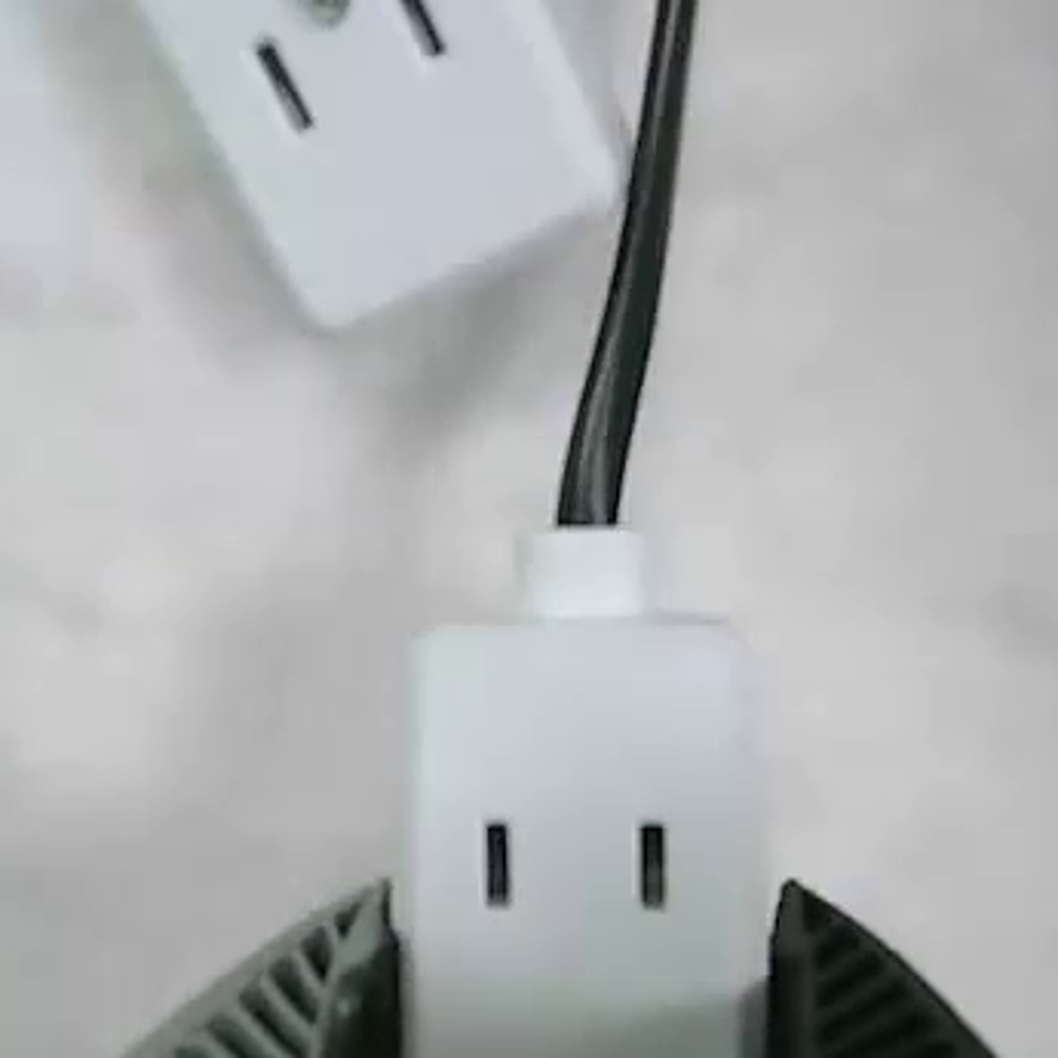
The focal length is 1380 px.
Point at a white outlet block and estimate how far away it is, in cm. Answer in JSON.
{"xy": [578, 820], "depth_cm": 11.1}
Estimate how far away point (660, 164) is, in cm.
13.0
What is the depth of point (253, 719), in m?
0.157
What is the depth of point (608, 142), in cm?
13.2
